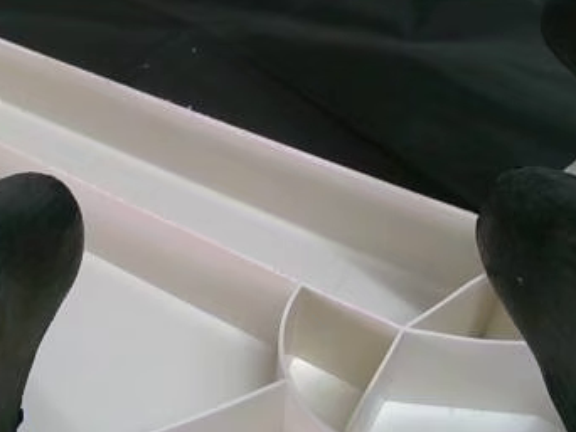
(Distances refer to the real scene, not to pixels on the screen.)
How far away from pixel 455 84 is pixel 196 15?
0.131 m

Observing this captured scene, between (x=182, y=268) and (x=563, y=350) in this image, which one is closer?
(x=563, y=350)

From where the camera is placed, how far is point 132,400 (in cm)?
17.5

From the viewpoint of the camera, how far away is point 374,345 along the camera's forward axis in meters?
0.176

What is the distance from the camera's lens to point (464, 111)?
288 mm

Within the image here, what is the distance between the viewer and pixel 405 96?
29.5 cm

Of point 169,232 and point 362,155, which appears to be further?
point 362,155

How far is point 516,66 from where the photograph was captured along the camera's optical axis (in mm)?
320

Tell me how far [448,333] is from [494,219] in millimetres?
88

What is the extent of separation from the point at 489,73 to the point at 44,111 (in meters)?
0.196

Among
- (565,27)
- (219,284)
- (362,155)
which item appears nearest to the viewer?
(565,27)

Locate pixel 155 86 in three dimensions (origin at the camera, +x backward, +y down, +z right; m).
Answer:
(-0.285, -0.056, -0.057)

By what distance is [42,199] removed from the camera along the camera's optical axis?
8.9 cm

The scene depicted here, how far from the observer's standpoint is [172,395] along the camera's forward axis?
0.581 feet

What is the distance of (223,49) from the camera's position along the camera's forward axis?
0.313 metres

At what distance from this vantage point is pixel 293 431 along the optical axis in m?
0.167

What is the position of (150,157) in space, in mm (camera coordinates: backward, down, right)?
(-242, -21, -50)

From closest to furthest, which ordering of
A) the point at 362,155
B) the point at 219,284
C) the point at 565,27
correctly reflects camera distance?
the point at 565,27 → the point at 219,284 → the point at 362,155

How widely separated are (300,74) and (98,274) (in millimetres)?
138

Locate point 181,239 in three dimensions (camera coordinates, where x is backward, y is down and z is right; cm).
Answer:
(-19.6, 0.7, -3.1)

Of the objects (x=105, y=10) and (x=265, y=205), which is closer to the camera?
(x=265, y=205)

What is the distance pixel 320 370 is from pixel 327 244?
0.046 meters
